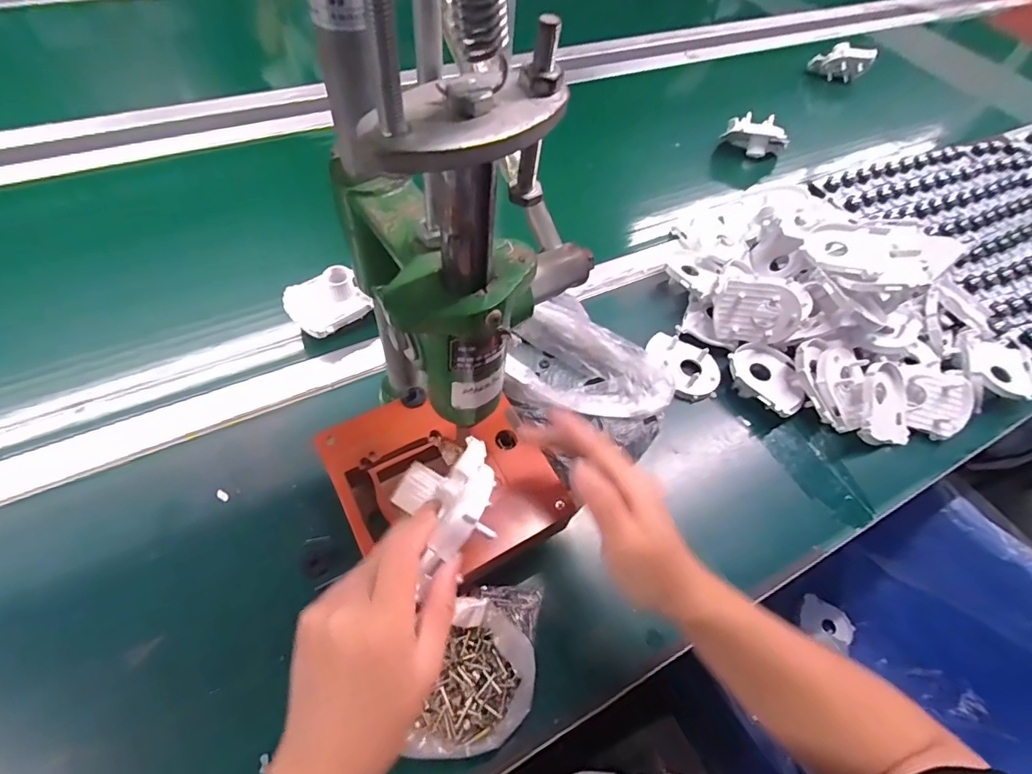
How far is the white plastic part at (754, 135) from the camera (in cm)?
78.7
